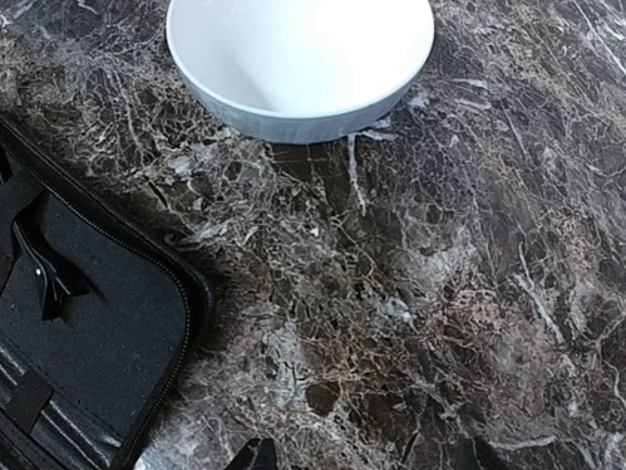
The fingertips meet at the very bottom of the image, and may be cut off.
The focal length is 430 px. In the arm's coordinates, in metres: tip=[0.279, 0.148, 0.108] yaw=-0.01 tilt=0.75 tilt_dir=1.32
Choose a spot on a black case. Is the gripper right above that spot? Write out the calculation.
Black case: pixel (90, 312)
Spot straight below the gripper: (321, 411)
Gap right in the picture ~ -0.106 m
Gap up in the picture ~ 0.039 m
Picture right, in the arm's axes = (cos(yaw), sin(yaw)) = (cos(-0.01), sin(-0.01)) = (1.000, -0.010)
Picture up, in the arm's axes = (-sin(yaw), cos(yaw)) = (0.010, 1.000)
Move = gap right * picture right + gap up * picture up = -0.106 * (1.000, -0.010) + 0.039 * (0.010, 1.000) = (-0.106, 0.040) m
Target = tip + move = (0.279, 0.148) + (-0.106, 0.040) = (0.173, 0.188) m
Length of the move = sqrt((-0.106)**2 + 0.040**2) = 0.113 m
Lined up (within 0.02 m)? 0.113 >= 0.02, so no
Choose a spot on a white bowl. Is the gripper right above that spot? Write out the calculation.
White bowl: pixel (299, 38)
Spot straight below the gripper: (321, 411)
Gap right in the picture ~ -0.020 m
Gap up in the picture ~ 0.190 m
Picture right, in the arm's axes = (cos(yaw), sin(yaw)) = (cos(-0.01), sin(-0.01)) = (1.000, -0.010)
Picture up, in the arm's axes = (-sin(yaw), cos(yaw)) = (0.010, 1.000)
Move = gap right * picture right + gap up * picture up = -0.020 * (1.000, -0.010) + 0.190 * (0.010, 1.000) = (-0.018, 0.190) m
Target = tip + move = (0.279, 0.148) + (-0.018, 0.190) = (0.261, 0.338) m
Length of the move = sqrt((-0.018)**2 + 0.190**2) = 0.191 m
Lined up (within 0.02 m)? 0.191 >= 0.02, so no
